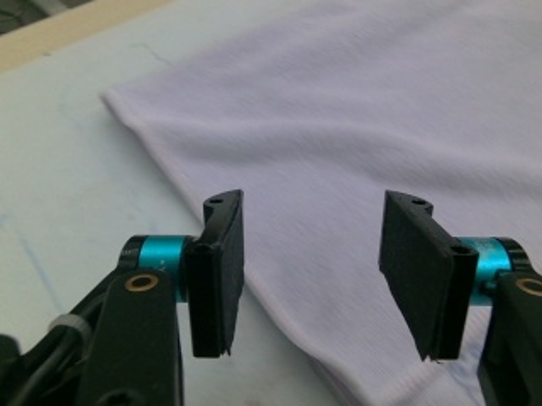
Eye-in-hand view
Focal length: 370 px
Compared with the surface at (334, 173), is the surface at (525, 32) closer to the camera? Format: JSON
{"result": false}
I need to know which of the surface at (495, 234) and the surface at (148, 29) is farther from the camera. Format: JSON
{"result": "surface at (148, 29)"}
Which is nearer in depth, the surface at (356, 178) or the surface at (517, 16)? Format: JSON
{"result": "surface at (356, 178)"}
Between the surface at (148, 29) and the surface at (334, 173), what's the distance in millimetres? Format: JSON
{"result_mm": 182}
